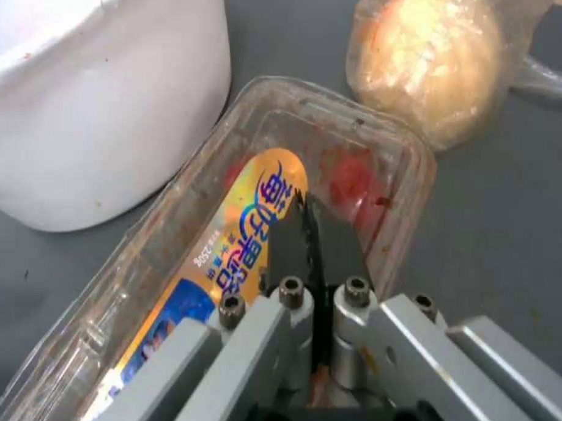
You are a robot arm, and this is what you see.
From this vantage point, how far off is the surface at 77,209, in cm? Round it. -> I'd estimate 17 centimeters.
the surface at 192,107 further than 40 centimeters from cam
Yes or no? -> No.
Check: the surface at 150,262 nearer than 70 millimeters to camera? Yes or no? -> No.
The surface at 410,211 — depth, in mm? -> Depth: 147 millimeters.
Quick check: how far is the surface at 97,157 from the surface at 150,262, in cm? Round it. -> The distance is about 5 centimeters.
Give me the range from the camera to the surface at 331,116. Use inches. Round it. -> 7 inches.
